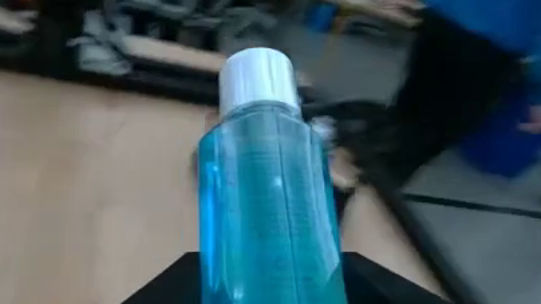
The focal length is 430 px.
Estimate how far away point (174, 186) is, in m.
0.398
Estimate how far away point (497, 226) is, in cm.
242.6
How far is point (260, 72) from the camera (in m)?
0.122
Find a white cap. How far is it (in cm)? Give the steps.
Position in the image: (257, 72)
Edge pixels: (219, 83), (294, 78)
Span in the image = √((294 - 219)² + (83 - 78)²) = 75 px
Real span ≈ 2.2 cm
Distance = focal length × real span / span in the image = 430 × 2.2 / 75 = 12.6 cm
